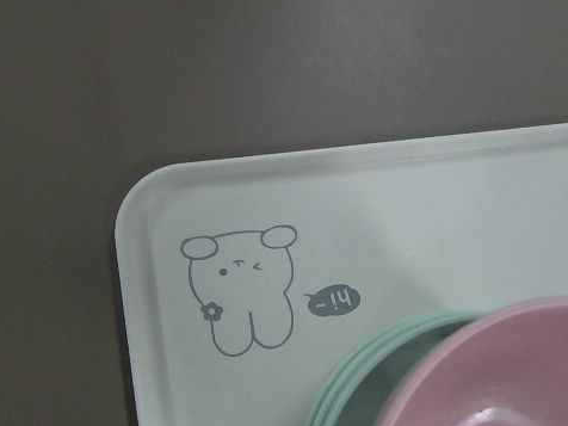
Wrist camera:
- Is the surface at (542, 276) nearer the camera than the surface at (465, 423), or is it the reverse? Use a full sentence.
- Between the surface at (542, 276) and the surface at (465, 423), the lens is nearest to the surface at (465, 423).
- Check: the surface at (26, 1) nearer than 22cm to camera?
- no
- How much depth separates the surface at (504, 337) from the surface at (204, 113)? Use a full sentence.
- Measured from the camera, the surface at (204, 113) sits behind the surface at (504, 337) by 10.4cm.
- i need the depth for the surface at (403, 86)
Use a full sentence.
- The surface at (403, 86) appears at a camera distance of 31.6cm.
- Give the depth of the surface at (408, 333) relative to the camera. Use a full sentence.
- The distance from the camera to the surface at (408, 333) is 26.4cm.
